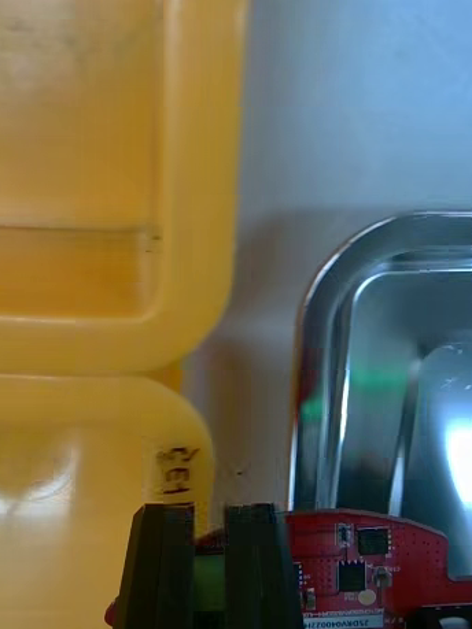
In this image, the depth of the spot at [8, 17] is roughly 153 millimeters.
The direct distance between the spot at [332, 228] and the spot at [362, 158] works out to 26 millimeters.
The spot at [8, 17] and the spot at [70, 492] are 175 millimeters apart.
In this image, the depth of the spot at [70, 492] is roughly 220 millimeters.
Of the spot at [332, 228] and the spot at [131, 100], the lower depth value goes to the spot at [131, 100].
